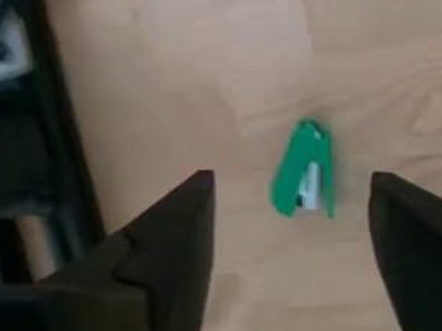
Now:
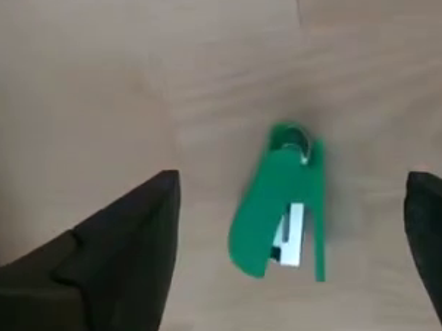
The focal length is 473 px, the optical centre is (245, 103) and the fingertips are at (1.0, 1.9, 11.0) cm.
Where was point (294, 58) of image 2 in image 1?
[311, 78]
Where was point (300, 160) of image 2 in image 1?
[315, 137]
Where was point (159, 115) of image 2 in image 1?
[227, 120]
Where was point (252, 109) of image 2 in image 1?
[286, 111]
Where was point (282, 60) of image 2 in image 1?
[304, 78]
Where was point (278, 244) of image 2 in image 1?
[302, 193]
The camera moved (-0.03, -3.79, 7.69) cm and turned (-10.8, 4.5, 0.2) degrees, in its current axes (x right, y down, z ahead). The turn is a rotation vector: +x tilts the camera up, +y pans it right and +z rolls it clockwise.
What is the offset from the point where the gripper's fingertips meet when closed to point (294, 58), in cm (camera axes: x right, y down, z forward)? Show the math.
Match in image 1: (311, 78)
Lens distortion: small
Corrected for the turn = (311, 78) rotated by (10.8, -4.5, -0.2) degrees = (274, -13)
Disparity in y = -13 - 58 = -71 px
Pixels from centre = -13 - 103 = -116 px
Depth = (focal length · move down - pixels from centre · move ahead) / disparity = (473 · (-3.79) - (-116) · 7.69) / (-71) = (-1792.67 - (-892.04)) / (-71) = -900.63 / (-71) = 12.7 cm
Right of the camera = (x - centre x) · depth / focal length = (294 - 245) · 12.7 / 473 = 1.3 cm
Down from the camera = (y - centre y) · depth / focal length = (58 - 103) · 12.7 / 473 = -1.2 cm
Offset = (right, down, depth) - fingertips = (1.3, -1.2, 12.7) - (1.0, 1.9, 11.0) = (0.3, -3.1, 1.7) cm
Is that point where the fingertips would close? no
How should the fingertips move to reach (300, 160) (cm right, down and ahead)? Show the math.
Match in image 1: (315, 137)
Lens distortion: small
Corrected for the turn = (315, 137) rotated by (10.8, -4.5, -0.2) degrees = (277, 47)
Disparity in y = 47 - 160 = -113 px
Pixels from centre = 47 - 103 = -56 px
Depth = (focal length · move down - pixels from centre · move ahead) / disparity = (473 · (-3.79) - (-56) · 7.69) / (-113) = (-1792.67 - (-430.64)) / (-113) = -1362.03 / (-113) = 12.1 cm
Right of the camera = (x - centre x) · depth / focal length = (300 - 245) · 12.1 / 473 = 1.4 cm
Down from the camera = (y - centre y) · depth / focal length = (160 - 103) · 12.1 / 473 = 1.5 cm
Offset = (right, down, depth) - fingertips = (1.4, 1.5, 12.1) - (1.0, 1.9, 11.0) = (0.4, -0.4, 1.1) cm
Is that point where the fingertips would close? maybe
